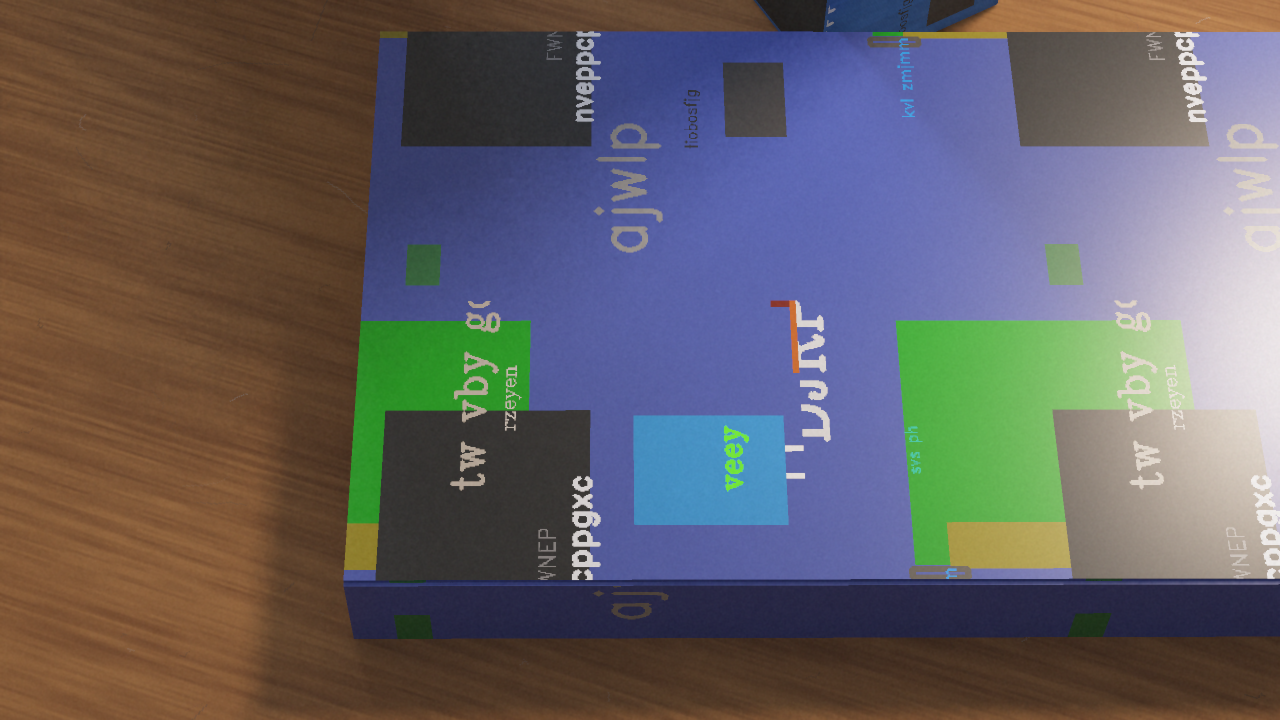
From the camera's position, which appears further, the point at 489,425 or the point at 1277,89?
the point at 1277,89

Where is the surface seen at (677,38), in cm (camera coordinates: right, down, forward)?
(1.0, -8.4, 63.0)

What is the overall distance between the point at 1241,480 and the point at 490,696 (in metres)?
0.181

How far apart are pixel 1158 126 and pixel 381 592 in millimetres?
233

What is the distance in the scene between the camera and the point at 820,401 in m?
0.569

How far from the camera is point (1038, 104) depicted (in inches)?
24.37

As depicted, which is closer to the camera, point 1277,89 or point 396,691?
point 396,691

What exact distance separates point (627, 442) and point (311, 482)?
82 mm

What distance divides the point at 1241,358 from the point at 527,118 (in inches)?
7.39

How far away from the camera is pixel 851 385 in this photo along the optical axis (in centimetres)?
57.1

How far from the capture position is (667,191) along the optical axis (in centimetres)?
60.2

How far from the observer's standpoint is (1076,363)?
0.575 meters

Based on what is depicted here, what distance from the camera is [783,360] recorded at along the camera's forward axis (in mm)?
575

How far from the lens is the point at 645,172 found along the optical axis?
606mm

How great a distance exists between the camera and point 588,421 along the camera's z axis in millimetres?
565

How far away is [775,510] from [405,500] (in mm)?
85

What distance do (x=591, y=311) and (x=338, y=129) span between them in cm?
10.8

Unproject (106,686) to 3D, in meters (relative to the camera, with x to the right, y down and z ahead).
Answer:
(-0.124, 0.076, 0.556)

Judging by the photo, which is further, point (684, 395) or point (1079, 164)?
point (1079, 164)

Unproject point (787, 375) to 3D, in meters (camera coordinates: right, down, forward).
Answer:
(0.035, 0.004, 0.573)

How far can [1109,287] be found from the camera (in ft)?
1.928
